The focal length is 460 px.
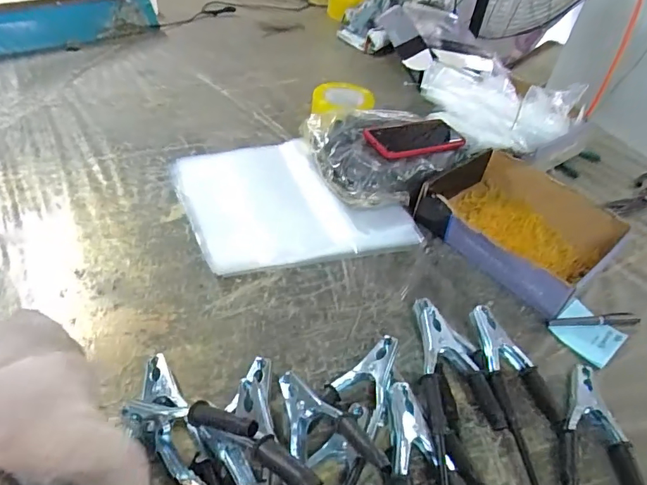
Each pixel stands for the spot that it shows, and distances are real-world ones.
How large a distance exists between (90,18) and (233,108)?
1.465 ft

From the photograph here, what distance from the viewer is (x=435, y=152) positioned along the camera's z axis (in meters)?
0.739

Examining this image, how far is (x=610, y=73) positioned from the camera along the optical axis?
1309 millimetres

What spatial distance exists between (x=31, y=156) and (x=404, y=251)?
2.021 ft

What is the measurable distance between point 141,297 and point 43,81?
0.602 metres

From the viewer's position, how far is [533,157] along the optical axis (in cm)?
78.7

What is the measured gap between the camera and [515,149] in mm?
784

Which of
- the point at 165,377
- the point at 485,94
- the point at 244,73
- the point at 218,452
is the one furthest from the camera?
the point at 244,73

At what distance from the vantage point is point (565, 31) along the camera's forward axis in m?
1.734

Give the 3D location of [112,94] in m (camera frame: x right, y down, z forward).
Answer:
(-0.410, -0.289, 0.904)

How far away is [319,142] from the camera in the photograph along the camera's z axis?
0.760m

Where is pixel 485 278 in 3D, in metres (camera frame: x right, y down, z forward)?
(0.224, 0.050, 0.641)

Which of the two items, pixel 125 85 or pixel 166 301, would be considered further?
pixel 125 85

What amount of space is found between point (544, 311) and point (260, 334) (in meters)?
0.363

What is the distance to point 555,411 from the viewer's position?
52.2 centimetres

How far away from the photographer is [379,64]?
3.460ft

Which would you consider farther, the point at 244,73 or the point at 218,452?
the point at 244,73

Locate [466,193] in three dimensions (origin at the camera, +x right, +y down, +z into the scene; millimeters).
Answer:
(237, -81, 768)

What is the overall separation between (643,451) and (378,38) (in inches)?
37.97

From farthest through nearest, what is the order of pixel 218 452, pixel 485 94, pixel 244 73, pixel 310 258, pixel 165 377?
pixel 244 73, pixel 485 94, pixel 310 258, pixel 165 377, pixel 218 452

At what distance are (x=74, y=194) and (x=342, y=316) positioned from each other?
0.447m

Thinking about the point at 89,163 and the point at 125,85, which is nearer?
the point at 89,163

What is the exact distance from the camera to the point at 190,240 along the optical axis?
649mm
